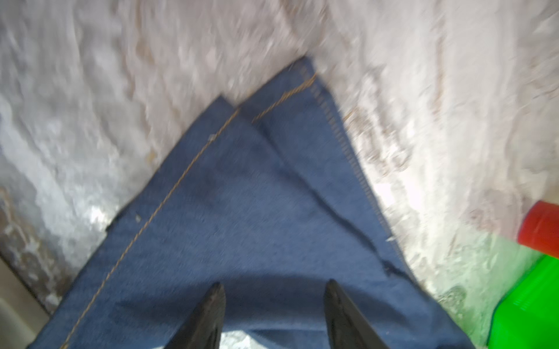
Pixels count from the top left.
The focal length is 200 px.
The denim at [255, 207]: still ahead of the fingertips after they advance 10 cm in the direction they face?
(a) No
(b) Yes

(a)

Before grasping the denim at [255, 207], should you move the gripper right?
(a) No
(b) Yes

(a)

